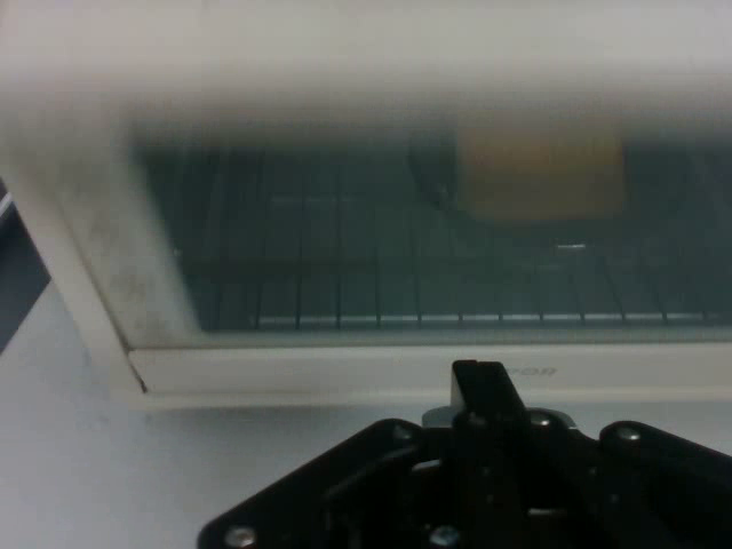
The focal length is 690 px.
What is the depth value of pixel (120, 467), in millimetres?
382 millimetres or so.

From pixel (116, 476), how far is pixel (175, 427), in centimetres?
Estimated: 3.9 centimetres.

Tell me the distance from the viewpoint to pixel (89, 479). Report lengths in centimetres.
Roughly 37.7 centimetres.

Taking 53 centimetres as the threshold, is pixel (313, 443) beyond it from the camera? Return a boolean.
False

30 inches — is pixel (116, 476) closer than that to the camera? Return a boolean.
True

